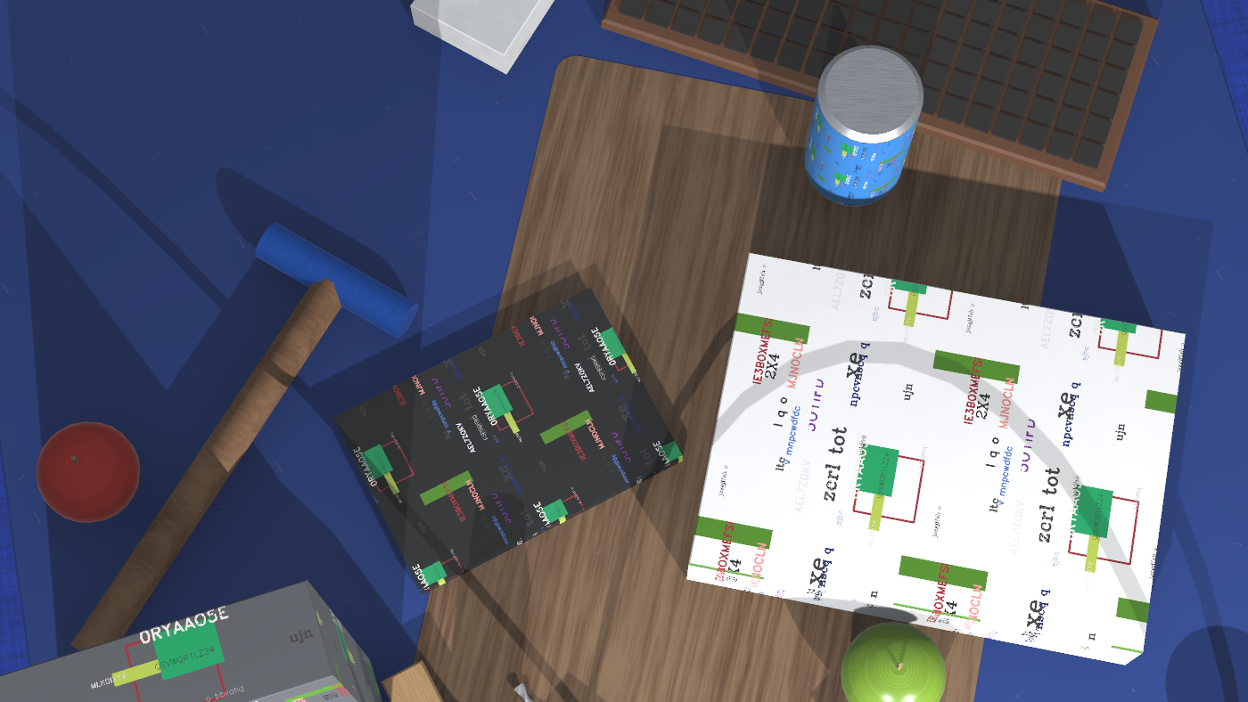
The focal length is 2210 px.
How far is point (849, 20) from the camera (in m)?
1.509
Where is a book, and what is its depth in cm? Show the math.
Location: (507, 440)
Edge pixels: (377, 505), (637, 372)
Size in pixels = sqrt((637 - 377)^2 + (505 - 372)^2) = 292 px
Real size: about 18.8 cm
Depth = focal length * real size / size in pixels = 2210 * 18.8 / 292 = 142.3 cm
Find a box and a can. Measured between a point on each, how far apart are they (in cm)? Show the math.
Box: at (940, 459), depth: about 138.2 cm
Can: at (862, 125), depth: about 137.1 cm
Offset across the image: about 21.3 cm
Depth offset = 138.2 - 137.1 = 1.1 cm
Distance = sqrt(offset across the image^2 + depth offset^2) = sqrt(21.3^2 + 1.1^2) = 21.3 cm
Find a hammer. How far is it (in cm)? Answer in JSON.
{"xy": [246, 414], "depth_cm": 142.1}
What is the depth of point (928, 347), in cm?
140.2
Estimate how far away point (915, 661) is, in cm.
134.2
